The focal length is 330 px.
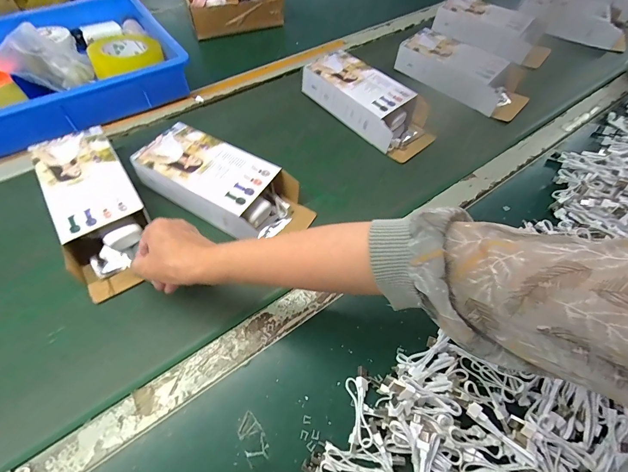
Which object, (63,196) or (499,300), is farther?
(63,196)

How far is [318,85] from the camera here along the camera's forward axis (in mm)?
591

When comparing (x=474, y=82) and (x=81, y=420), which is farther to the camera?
(x=474, y=82)

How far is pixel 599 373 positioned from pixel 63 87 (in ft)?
2.554

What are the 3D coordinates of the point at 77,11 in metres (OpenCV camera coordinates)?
(-0.502, -0.477, 0.700)

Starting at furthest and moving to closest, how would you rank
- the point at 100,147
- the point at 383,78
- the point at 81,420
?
the point at 383,78, the point at 100,147, the point at 81,420

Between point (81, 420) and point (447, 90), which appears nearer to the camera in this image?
point (81, 420)

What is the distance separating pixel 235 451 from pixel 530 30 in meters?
0.951

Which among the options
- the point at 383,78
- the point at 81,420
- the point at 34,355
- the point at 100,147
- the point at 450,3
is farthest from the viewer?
the point at 450,3

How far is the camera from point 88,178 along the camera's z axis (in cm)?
43.7

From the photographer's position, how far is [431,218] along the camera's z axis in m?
0.250

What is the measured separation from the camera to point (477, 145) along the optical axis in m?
0.642

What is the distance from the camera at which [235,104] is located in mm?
606

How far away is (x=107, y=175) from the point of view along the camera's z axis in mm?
442

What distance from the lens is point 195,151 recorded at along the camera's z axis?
0.475 m

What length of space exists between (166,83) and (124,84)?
6.4 cm

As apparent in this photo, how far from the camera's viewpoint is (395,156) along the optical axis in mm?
551

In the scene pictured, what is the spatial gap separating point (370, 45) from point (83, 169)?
62.9cm

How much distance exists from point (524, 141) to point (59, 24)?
948 millimetres

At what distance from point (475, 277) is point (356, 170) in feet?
1.063

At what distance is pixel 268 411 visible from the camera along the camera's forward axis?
13.20 inches

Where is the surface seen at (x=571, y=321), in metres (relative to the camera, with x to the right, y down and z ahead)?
(0.152, 0.050, 0.194)

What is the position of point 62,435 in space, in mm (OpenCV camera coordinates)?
(-247, 196, 323)
